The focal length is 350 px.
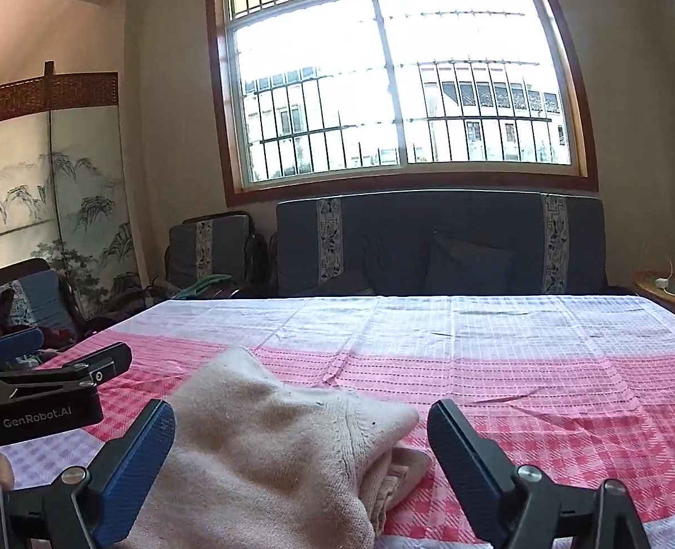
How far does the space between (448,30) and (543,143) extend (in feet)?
2.66

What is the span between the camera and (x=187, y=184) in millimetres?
1992

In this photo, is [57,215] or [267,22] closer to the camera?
[57,215]

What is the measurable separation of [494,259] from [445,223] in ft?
0.84

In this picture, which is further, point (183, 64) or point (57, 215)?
point (183, 64)

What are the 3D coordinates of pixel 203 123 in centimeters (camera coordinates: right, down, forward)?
(-79.2, -94.8, 186.4)

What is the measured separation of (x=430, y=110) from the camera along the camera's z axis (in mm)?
1700

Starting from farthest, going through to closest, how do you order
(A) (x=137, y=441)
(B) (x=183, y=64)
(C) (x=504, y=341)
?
1. (B) (x=183, y=64)
2. (C) (x=504, y=341)
3. (A) (x=137, y=441)

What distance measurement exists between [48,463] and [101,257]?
1975 millimetres

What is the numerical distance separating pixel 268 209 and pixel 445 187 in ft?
3.11

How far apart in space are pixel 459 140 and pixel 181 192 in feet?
5.58

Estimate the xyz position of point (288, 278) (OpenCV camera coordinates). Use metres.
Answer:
(-0.236, 0.017, 1.661)

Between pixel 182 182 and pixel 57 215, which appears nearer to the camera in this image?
pixel 57 215

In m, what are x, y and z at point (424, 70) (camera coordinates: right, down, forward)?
(0.509, -1.142, 1.650)

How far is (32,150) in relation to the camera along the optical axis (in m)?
1.36

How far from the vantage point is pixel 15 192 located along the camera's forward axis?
1.31 m

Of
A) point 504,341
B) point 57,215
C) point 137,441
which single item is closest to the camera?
point 137,441

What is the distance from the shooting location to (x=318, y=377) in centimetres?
45.0

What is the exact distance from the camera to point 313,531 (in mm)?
149

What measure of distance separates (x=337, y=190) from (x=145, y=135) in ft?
4.78

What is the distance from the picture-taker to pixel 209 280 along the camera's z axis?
1496 millimetres

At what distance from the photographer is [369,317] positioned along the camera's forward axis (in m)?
0.66

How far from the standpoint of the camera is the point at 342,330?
2.000 ft
